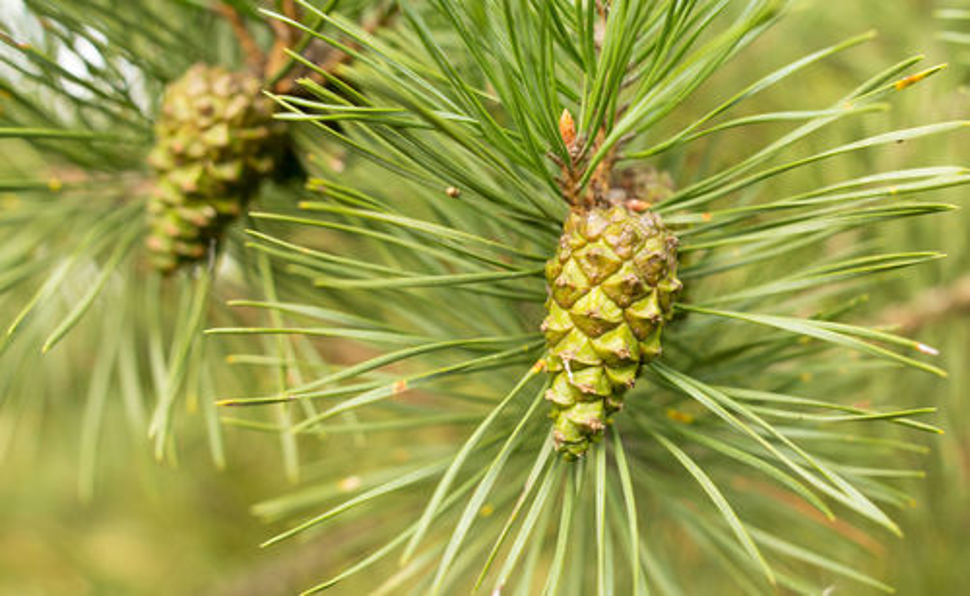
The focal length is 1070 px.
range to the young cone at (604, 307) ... 7 in
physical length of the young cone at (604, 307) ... 2 in
